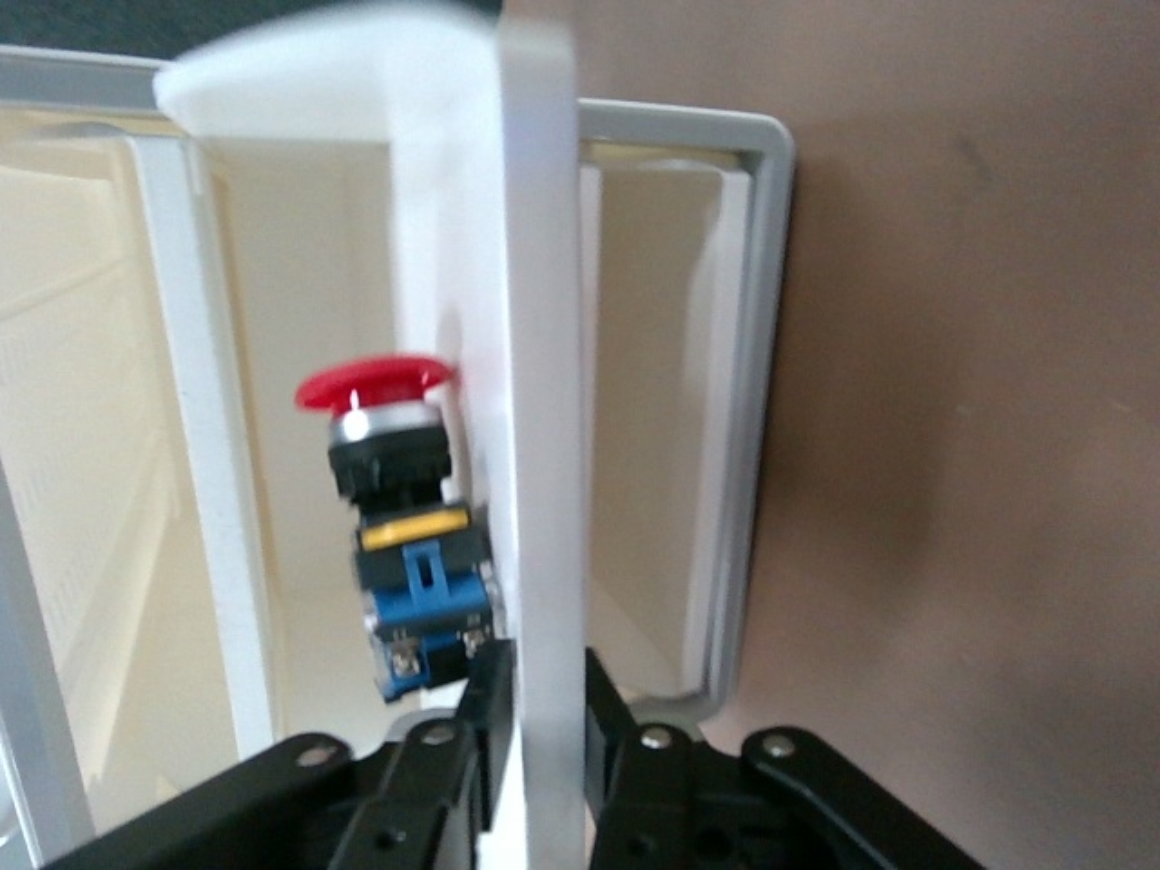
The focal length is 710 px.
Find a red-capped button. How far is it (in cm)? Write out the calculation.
Pixel: (368, 381)
Opposite edges: (295, 399), (448, 367)
Apparent size = √((448 - 295)² + (399 - 367)²) = 156 px
True size ≈ 4.1 cm
Distance = focal length × true size / apparent size = 710 × 4.1 / 156 = 18.7 cm
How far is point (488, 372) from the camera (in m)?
0.139
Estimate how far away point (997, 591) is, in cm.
21.6
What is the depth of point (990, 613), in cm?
22.0
